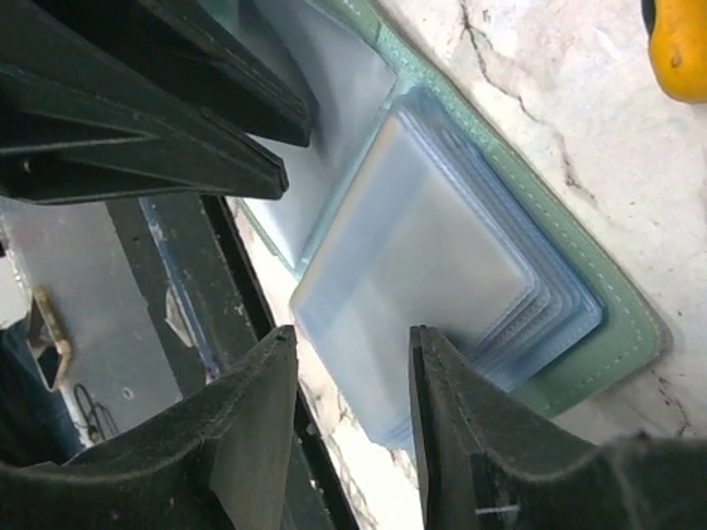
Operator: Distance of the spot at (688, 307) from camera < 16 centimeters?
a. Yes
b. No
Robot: a.
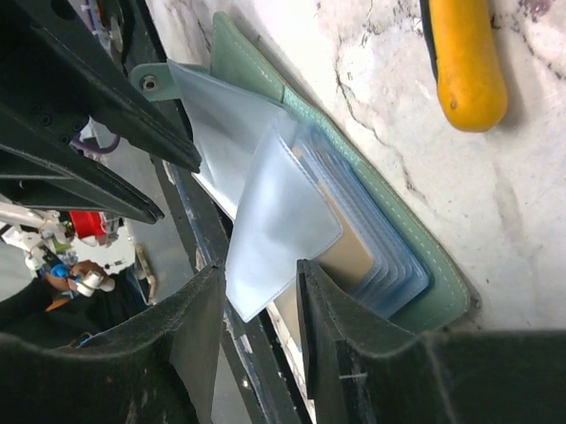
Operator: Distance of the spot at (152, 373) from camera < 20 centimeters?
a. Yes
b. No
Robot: a.
